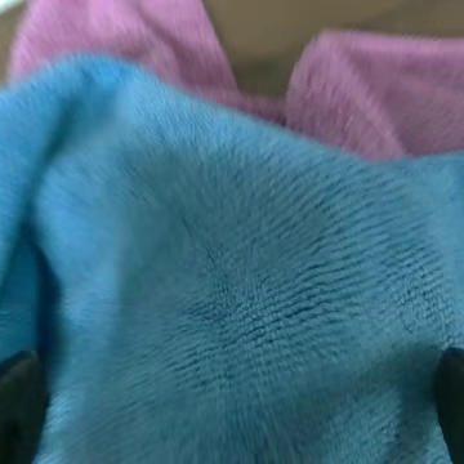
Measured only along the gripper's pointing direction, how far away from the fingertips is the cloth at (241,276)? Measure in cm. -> 2 cm
